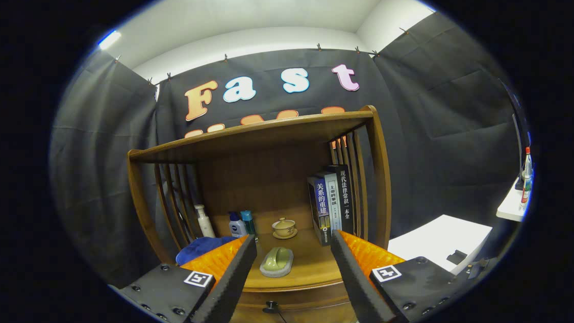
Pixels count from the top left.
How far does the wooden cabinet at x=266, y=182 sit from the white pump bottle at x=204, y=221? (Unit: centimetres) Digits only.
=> 30.0
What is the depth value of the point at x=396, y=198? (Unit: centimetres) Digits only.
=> 98.6
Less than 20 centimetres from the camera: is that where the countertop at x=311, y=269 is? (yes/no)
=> no
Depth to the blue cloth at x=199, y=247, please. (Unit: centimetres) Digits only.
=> 39.8
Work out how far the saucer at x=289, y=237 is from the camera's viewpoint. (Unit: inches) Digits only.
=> 21.7
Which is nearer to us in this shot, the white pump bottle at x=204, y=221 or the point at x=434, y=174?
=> white pump bottle at x=204, y=221
